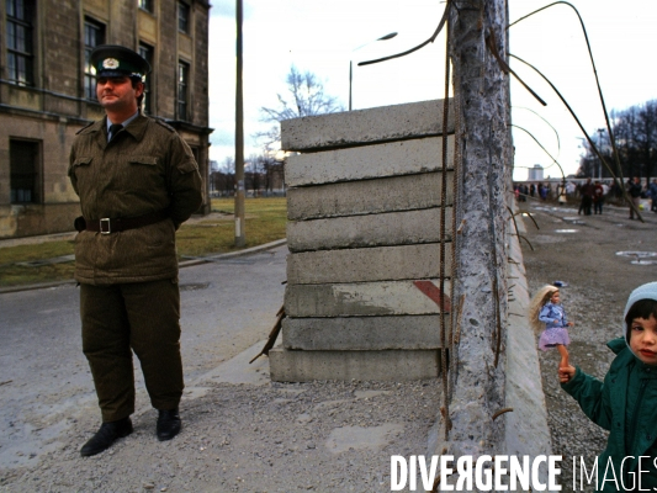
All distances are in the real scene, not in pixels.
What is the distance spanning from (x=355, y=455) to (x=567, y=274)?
6.98 metres

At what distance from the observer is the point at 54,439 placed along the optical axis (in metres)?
3.36

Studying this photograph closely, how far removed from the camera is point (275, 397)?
3701 millimetres

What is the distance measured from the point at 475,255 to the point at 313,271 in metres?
1.66

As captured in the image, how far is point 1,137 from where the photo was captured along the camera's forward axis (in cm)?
1720

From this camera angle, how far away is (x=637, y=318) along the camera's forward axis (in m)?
2.12

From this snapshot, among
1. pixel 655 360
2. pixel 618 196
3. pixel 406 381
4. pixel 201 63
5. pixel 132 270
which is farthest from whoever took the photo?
pixel 618 196

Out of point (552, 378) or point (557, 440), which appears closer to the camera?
point (557, 440)

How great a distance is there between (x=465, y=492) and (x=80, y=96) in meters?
21.1

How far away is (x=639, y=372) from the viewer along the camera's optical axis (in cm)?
218

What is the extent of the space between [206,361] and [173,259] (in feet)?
6.57

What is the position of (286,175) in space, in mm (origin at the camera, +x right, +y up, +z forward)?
(-272, 461, 3935)

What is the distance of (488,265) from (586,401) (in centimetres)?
66

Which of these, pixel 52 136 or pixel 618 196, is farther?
pixel 618 196

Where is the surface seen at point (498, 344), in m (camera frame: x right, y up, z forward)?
(0.69, -0.40, 2.44)

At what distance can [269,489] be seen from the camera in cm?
263

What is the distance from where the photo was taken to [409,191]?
3.73m

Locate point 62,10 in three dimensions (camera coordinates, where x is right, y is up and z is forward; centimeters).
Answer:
(-853, 757, 1955)

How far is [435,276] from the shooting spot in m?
3.66

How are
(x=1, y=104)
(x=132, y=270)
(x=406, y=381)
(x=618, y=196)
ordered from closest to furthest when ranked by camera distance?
(x=132, y=270) < (x=406, y=381) < (x=1, y=104) < (x=618, y=196)

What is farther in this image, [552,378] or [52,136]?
[52,136]

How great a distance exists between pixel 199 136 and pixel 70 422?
28341mm

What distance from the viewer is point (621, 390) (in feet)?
7.26
